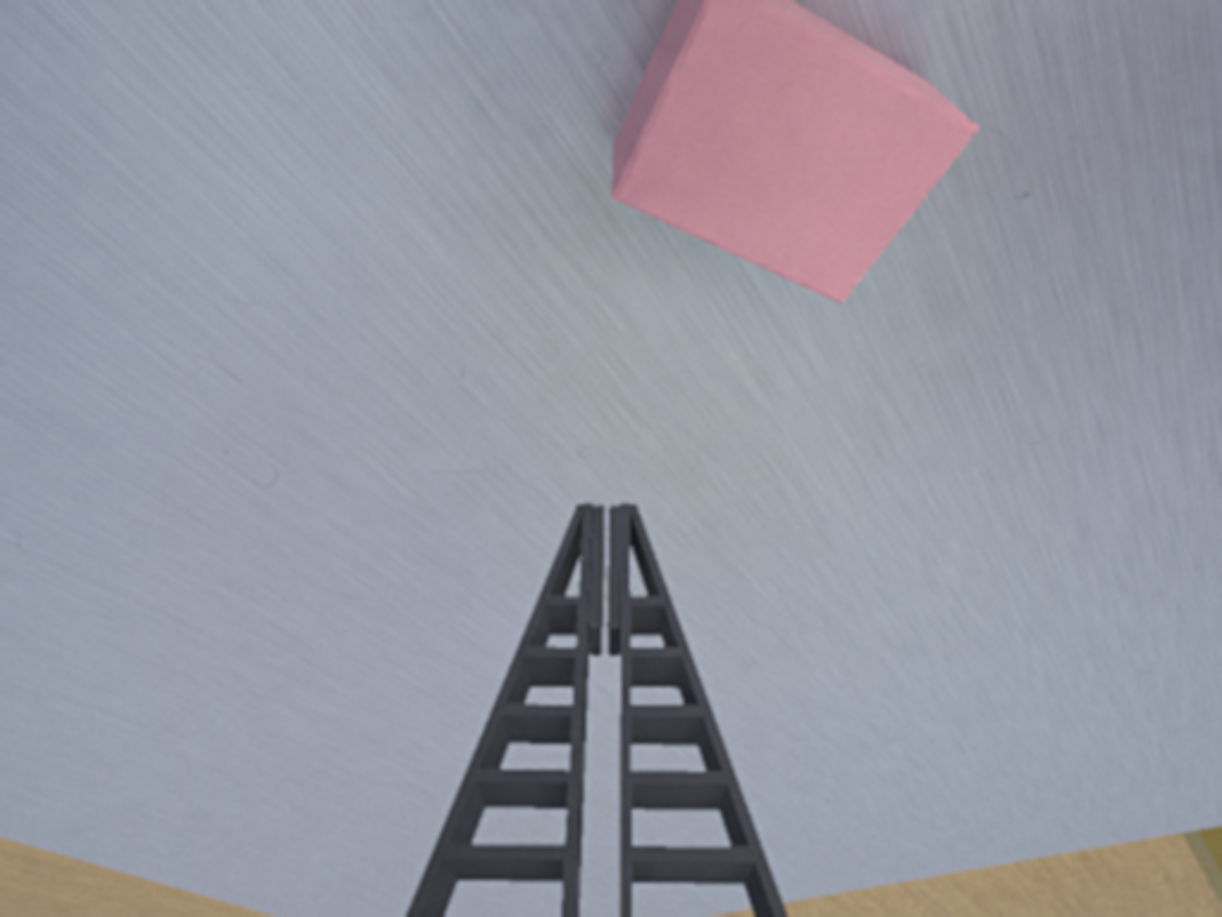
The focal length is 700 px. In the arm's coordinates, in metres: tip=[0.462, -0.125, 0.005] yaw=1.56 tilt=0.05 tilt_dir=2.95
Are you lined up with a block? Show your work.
Block: at (781, 139)
Spot straight below the gripper: (610, 290)
Offset right in the image ≈ 0.035 m
Offset up in the image ≈ 0.052 m
Image right, in the arm's axes = (cos(yaw), sin(yaw)) = (cos(1.56), sin(1.56)) = (0.011, 1.000)
Image up, in the arm's axes = (-sin(yaw), cos(yaw)) = (-1.000, 0.011)
Move = offset right × image right + offset up × image up = 0.035 × (0.011, 1.000) + 0.052 × (-1.000, 0.011) = (-0.052, 0.036) m
Goal = tip + move = (0.462, -0.125) + (-0.052, 0.036) = (0.410, -0.089) m
Length of the move = √((-0.052)² + 0.036²) = 0.063 m
Lined up (within 0.02 m)? 0.063 ≥ 0.02, so no
